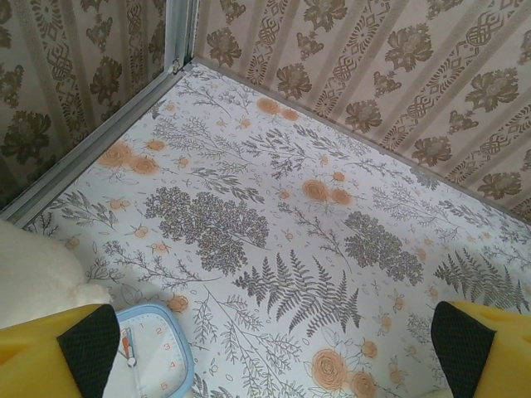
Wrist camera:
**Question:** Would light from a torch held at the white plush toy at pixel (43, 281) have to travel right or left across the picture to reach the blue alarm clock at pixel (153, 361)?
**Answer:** right

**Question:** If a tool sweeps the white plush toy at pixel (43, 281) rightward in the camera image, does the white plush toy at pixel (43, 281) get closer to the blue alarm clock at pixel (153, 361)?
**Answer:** yes

